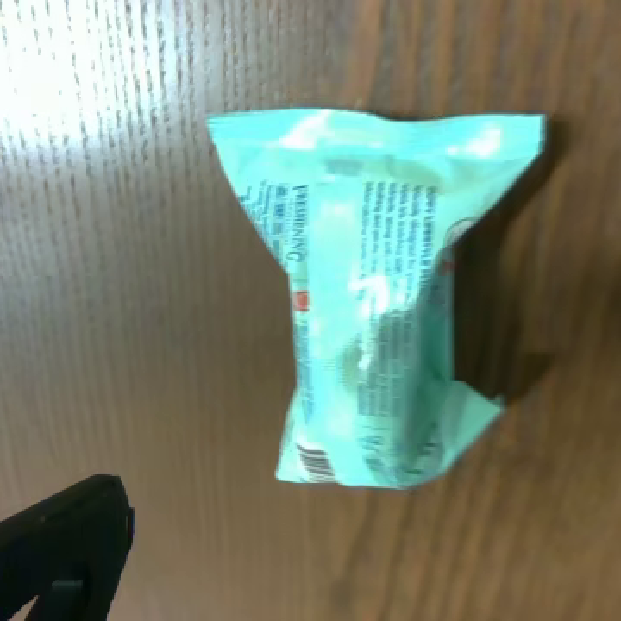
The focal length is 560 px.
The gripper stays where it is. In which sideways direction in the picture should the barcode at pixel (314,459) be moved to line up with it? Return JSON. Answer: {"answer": "right"}
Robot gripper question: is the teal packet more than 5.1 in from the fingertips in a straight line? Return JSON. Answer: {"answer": false}
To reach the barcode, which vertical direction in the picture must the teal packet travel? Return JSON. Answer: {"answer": "down"}
